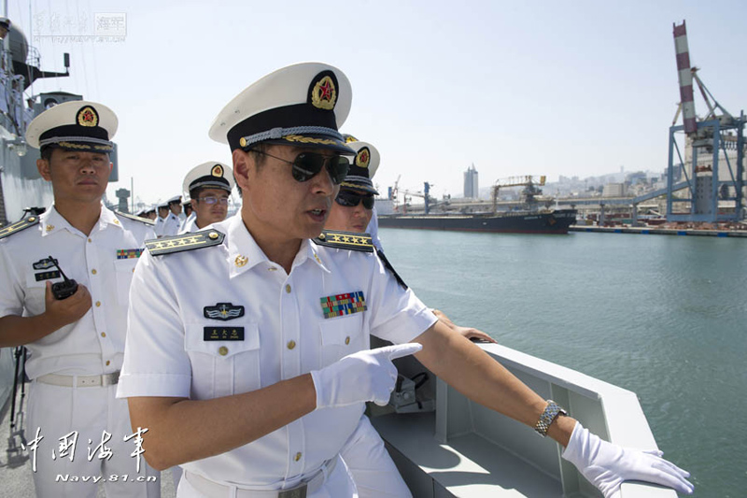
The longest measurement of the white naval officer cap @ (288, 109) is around 28.0 centimetres.
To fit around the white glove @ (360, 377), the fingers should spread 10.3 centimetres.
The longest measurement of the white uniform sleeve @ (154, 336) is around 23.5 centimetres.
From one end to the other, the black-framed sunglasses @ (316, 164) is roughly 17.0 centimetres.
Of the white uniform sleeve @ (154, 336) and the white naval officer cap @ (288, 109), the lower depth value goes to the white uniform sleeve.
